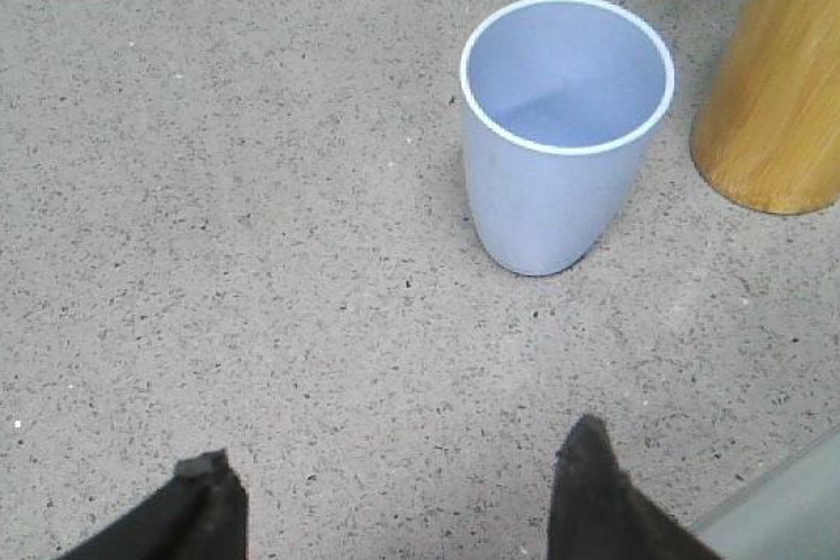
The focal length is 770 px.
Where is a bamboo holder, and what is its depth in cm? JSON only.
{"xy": [812, 83], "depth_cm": 31.0}
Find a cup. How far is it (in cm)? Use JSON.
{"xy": [565, 75], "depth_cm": 32.7}
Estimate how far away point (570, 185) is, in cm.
28.5
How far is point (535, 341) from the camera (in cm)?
35.0
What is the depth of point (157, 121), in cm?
41.9
